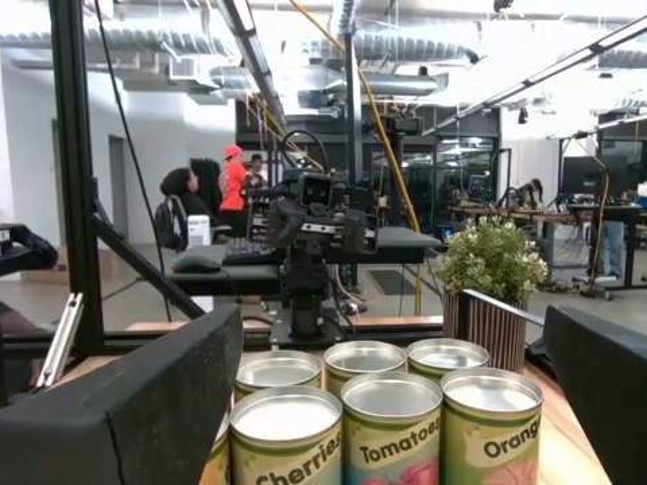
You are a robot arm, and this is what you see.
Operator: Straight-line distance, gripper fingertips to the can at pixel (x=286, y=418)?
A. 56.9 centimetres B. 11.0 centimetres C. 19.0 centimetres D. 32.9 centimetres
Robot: C.
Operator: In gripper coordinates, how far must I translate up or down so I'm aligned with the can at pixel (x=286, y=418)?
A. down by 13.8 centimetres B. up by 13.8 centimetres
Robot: A.
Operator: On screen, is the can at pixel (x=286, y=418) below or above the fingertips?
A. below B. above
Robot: A.
